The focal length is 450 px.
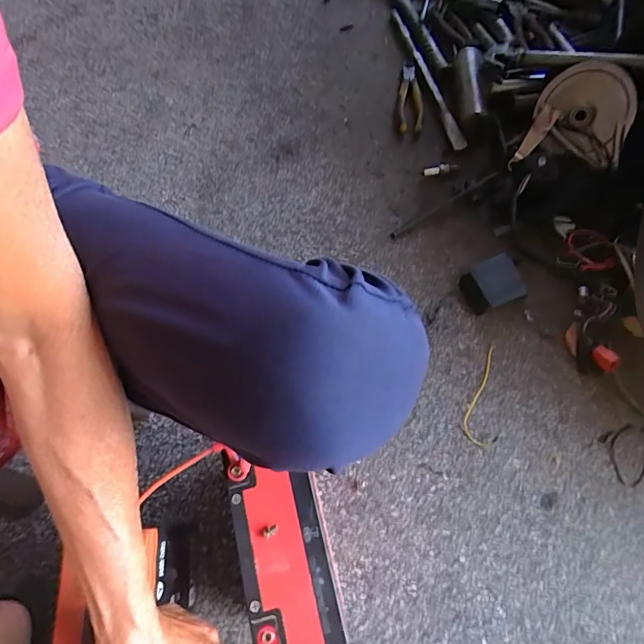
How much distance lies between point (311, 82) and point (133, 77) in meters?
0.341

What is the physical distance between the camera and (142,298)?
8.46 inches

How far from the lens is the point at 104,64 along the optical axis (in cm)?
89.7

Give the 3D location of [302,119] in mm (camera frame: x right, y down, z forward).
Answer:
(-35, -363, 814)

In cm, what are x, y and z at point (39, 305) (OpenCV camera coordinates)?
(-14.2, -0.8, 22.9)

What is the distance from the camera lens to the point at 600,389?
0.617 m

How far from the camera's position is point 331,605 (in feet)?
1.236

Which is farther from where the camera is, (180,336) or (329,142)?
(329,142)

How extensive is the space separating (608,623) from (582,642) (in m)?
0.038

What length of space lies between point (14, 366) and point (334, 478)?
414mm

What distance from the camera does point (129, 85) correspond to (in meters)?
0.860

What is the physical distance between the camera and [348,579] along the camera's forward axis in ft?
1.765

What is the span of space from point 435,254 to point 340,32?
0.549 m

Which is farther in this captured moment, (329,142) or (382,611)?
(329,142)

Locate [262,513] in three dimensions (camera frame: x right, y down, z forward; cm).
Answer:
(-5.2, 16.9, 40.2)

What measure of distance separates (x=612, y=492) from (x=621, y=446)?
0.061 metres

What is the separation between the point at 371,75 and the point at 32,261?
82.3 cm

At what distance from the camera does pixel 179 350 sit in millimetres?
195

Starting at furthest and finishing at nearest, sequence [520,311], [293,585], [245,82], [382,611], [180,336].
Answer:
1. [245,82]
2. [520,311]
3. [382,611]
4. [293,585]
5. [180,336]

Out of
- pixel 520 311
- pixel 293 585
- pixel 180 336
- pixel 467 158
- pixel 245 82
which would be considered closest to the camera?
pixel 180 336

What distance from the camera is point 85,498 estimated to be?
27.0 centimetres

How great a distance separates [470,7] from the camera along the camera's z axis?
3.240ft

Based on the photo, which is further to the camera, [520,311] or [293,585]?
[520,311]
